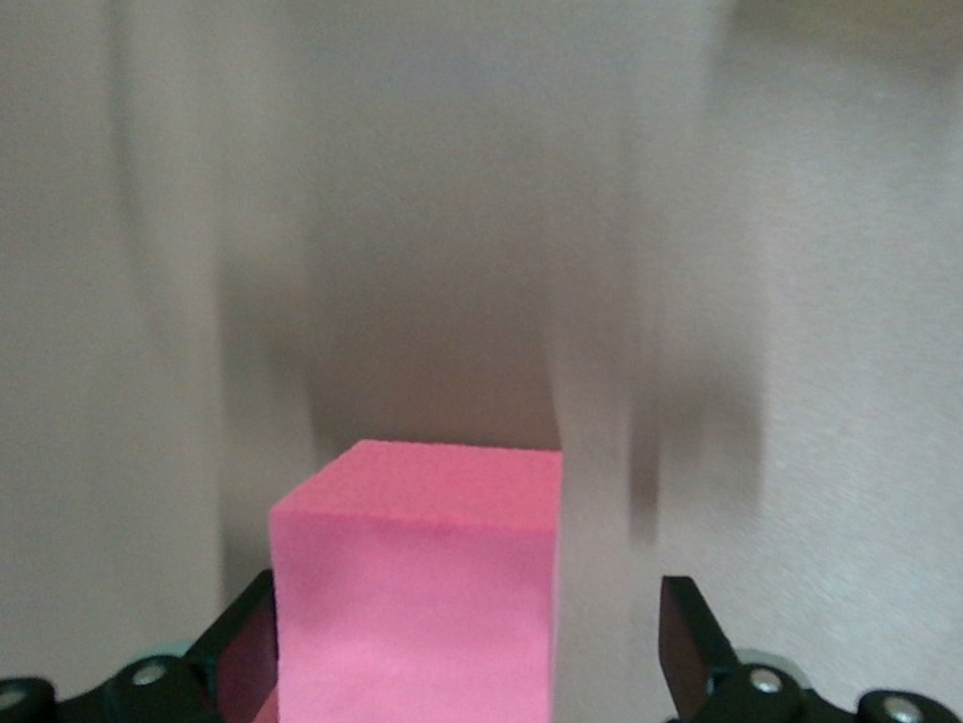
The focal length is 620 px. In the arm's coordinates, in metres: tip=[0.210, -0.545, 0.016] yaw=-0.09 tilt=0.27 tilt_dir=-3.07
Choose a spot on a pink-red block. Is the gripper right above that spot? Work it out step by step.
Pink-red block: pixel (414, 549)
Where the gripper would land: (478, 607)
Error right in the image ≈ -0.002 m
Error up in the image ≈ 0.031 m
Image right, in the arm's axes = (cos(yaw), sin(yaw)) = (cos(-0.09), sin(-0.09)) = (0.996, -0.090)
Image up, in the arm's axes = (-sin(yaw), cos(yaw)) = (0.090, 0.996)
Move = error right * image right + error up * image up = -0.002 * (0.996, -0.090) + 0.031 * (0.090, 0.996) = (0.001, 0.031) m
Target = tip + move = (0.210, -0.545) + (0.001, 0.031) = (0.211, -0.514) m
Length of the move = sqrt(0.001^2 + 0.031^2) = 0.031 m
Lined up (within 0.02 m)? 0.031 >= 0.02, so no
